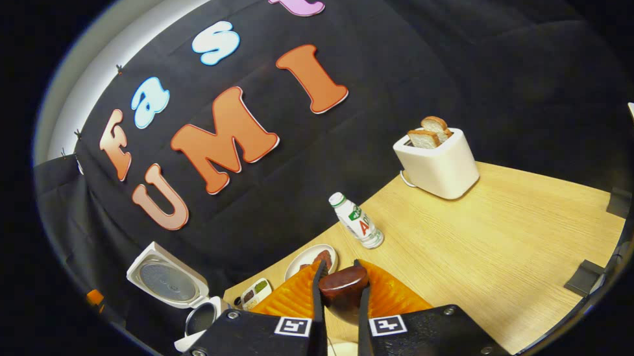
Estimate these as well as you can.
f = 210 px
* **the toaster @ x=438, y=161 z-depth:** 372mm
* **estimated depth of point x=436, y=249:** 349mm
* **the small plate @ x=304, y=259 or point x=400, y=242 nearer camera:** Point x=400, y=242
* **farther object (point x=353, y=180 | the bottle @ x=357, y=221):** Point x=353, y=180
